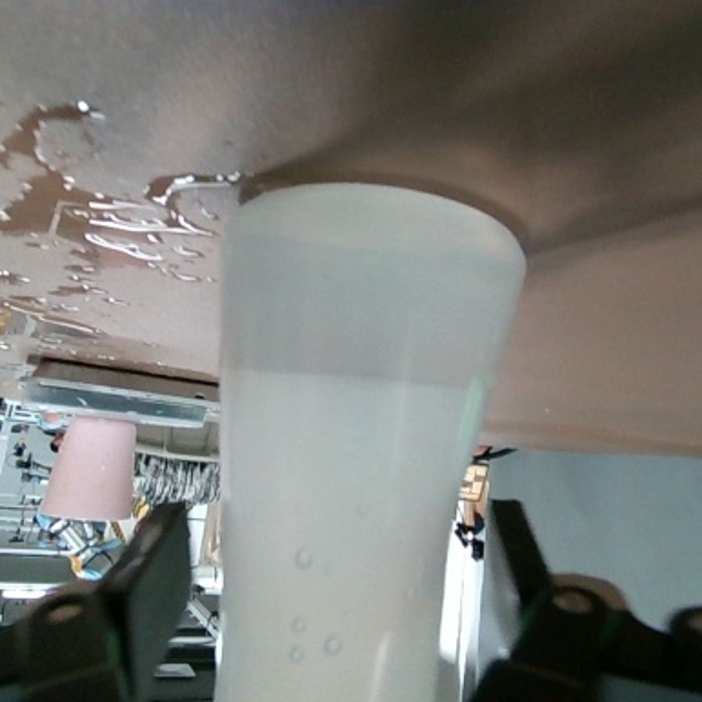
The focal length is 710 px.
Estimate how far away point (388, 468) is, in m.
0.131
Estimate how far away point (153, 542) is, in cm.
13.4
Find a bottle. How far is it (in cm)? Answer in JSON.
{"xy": [355, 431], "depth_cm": 13.0}
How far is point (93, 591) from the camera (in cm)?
11.7
